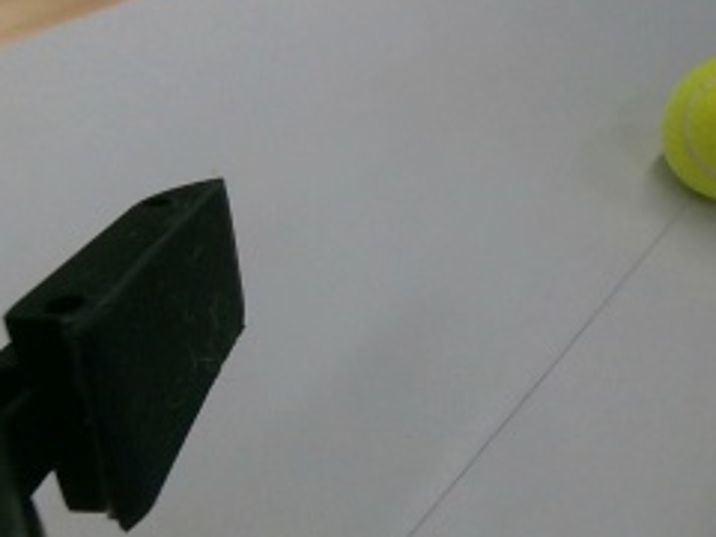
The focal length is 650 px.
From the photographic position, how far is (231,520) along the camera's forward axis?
7.83 inches

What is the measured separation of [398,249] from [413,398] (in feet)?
0.22

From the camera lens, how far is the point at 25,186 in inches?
11.25

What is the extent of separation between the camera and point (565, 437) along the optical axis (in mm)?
214

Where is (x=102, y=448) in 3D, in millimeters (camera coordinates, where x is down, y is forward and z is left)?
(20, 76, 27)

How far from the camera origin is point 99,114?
31.5cm

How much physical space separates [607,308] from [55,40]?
30.0 cm

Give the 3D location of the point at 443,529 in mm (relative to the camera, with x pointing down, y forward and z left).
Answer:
(80, 195, -26)

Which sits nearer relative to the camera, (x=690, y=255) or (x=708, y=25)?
(x=690, y=255)

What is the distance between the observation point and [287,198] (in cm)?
28.3

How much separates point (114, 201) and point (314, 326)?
103 mm

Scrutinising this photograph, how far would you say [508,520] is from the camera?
0.20 meters

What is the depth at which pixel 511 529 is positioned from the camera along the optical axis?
195 millimetres

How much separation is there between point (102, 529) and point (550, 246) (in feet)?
0.62

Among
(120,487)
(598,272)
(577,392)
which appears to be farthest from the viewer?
(598,272)

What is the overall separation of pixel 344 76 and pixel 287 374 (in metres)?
0.17

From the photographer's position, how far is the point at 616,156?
306 millimetres

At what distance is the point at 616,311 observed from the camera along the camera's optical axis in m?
0.25

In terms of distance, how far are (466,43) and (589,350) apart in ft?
0.67

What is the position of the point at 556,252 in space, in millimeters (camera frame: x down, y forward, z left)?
(-7, 266, -84)

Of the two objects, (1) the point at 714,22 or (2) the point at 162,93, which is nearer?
(2) the point at 162,93

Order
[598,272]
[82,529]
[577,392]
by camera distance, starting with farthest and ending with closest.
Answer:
[598,272] > [577,392] > [82,529]

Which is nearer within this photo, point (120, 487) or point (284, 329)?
point (120, 487)
